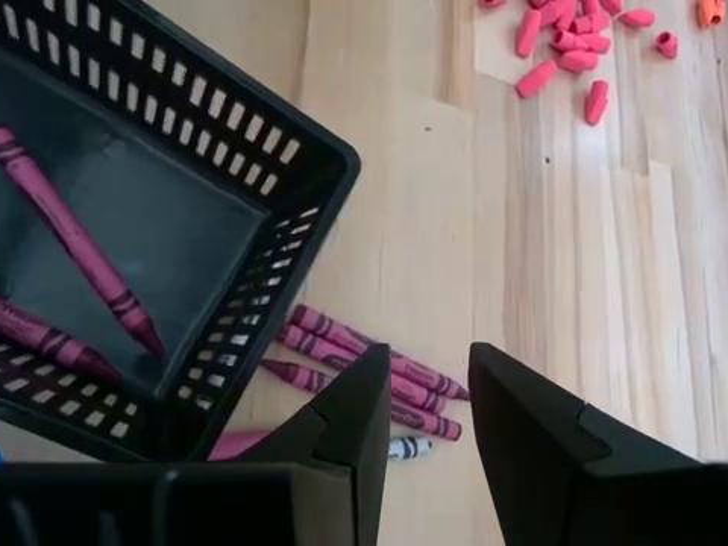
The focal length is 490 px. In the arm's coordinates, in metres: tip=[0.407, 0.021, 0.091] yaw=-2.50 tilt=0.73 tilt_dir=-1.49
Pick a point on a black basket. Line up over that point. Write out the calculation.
Black basket: pixel (285, 158)
Going straight down, the gripper lands at: (314, 375)
Error right in the picture ≈ -0.022 m
Error up in the picture ≈ 0.076 m
Picture right, in the arm's axes = (cos(yaw), sin(yaw)) = (cos(-2.50), sin(-2.50)) = (-0.801, -0.598)
Picture up, in the arm's axes = (-sin(yaw), cos(yaw)) = (0.598, -0.801)
Move = error right * picture right + error up * picture up = -0.022 * (-0.801, -0.598) + 0.076 * (0.598, -0.801) = (0.063, -0.048) m
Target = tip + move = (0.407, 0.021) + (0.063, -0.048) = (0.470, -0.027) m
Length of the move = sqrt(0.063^2 + (-0.048)^2) = 0.079 m
Lined up already (within 0.02 m)? 0.079 >= 0.02, so no
